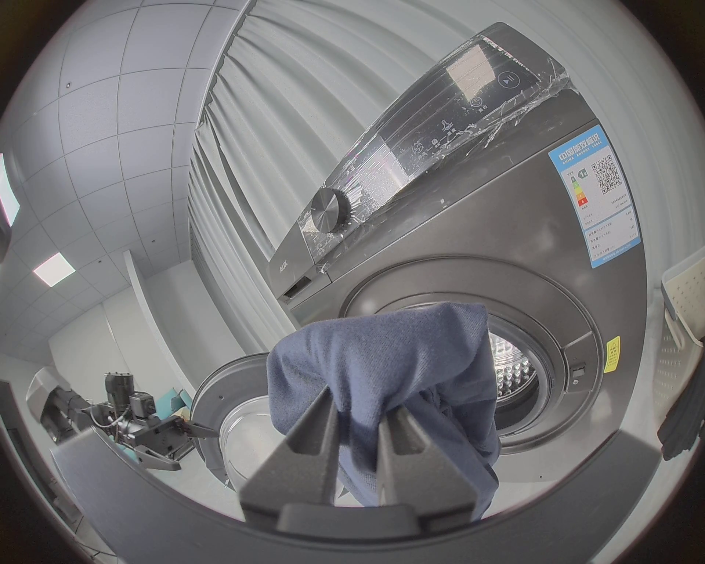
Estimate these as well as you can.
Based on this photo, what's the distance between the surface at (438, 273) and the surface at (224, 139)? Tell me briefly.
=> Straight line: 189.9 centimetres.
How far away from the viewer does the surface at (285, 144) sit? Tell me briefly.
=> 92.1 centimetres.
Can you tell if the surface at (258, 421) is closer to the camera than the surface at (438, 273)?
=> No.
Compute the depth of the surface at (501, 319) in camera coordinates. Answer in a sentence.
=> I'd estimate 18.1 centimetres.
